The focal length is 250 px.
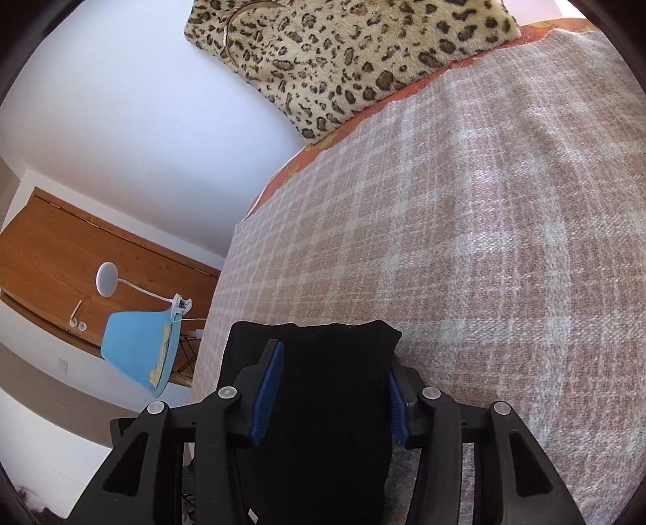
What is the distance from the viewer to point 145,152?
0.611 meters

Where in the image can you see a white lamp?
[107, 279]

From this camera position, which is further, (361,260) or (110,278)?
(110,278)

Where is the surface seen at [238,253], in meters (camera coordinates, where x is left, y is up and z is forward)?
(0.181, 0.059, 0.495)

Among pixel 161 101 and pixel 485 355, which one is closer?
pixel 485 355

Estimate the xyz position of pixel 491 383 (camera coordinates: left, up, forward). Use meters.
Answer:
(-0.062, -0.038, 0.073)

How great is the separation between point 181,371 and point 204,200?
0.722 m

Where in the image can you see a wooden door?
(61, 250)

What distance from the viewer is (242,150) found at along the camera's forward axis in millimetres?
574

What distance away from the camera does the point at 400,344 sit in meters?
0.115

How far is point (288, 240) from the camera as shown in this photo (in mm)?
280

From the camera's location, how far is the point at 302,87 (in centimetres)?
27.7

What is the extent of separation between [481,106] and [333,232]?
156 mm

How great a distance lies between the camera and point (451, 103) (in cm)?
13.6

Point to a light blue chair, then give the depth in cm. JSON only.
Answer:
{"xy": [137, 355], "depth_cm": 89.6}

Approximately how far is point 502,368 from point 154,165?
3.416 ft

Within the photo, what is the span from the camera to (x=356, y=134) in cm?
24.3

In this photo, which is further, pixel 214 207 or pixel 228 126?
pixel 214 207

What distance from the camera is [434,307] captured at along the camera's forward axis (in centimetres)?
10.7

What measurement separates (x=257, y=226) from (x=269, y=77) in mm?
265
